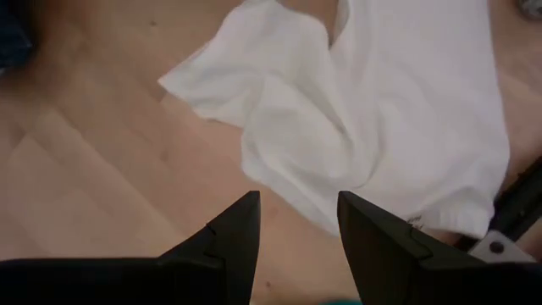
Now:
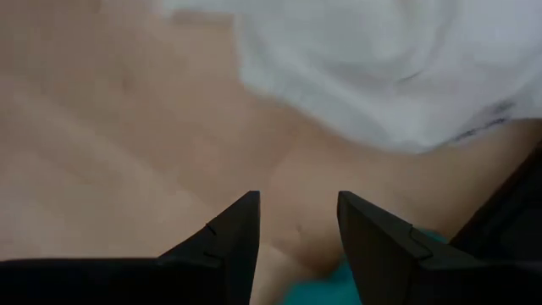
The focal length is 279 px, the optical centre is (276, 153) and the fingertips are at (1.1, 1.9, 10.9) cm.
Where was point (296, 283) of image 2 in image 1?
out of view
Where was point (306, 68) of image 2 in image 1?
[284, 170]
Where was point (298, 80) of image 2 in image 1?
[279, 178]
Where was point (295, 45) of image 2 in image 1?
[279, 154]
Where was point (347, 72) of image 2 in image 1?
[312, 178]
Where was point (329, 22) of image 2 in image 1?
[301, 144]
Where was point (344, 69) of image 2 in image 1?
[310, 175]
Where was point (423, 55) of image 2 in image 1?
[363, 175]
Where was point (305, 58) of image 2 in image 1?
[284, 163]
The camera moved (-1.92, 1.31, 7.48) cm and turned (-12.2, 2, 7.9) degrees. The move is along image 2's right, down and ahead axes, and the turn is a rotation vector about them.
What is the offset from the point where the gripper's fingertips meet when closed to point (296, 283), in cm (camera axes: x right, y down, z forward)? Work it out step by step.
Same point in image 1: out of view, so can't triangulate
Depth by eye ≈ 21.1 cm
Right of the camera = (x - centre x) · depth / focal length = (296 - 276) · 21.1 / 279 = 1.5 cm
Down from the camera = (y - centre y) · depth / focal length = (283 - 153) · 21.1 / 279 = 9.8 cm
From the fingertips = (right, down, depth) - fingertips = (1.5, 9.8, 21.1) - (1.1, 1.9, 10.9) = (0.4, 7.9, 10.2) cm
Between the fingers? no
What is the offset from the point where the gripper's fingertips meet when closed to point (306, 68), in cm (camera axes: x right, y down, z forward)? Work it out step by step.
Same point in image 1: (284, 170)
Lens distortion: small
Corrected for the turn = (284, 170) rotated by (12.2, -2, -7.9) degrees = (272, 110)
Shift in y = 110 - 68 = 42 px
Pixels from centre = 110 - 153 = -43 px
Depth = (focal length · move down - pixels from centre · move ahead) / shift = (279 · 1.31 - (-43) · 7.48) / 42 = (365.49 - (-321.64)) / 42 = 687.13 / 42 = 16.4 cm
Right of the camera = (x - centre x) · depth / focal length = (306 - 276) · 16.4 / 279 = 1.8 cm
Down from the camera = (y - centre y) · depth / focal length = (68 - 153) · 16.4 / 279 = -5.0 cm
From the fingertips = (right, down, depth) - fingertips = (1.8, -5.0, 16.4) - (1.1, 1.9, 10.9) = (0.7, -6.9, 5.5) cm
Between the fingers? no
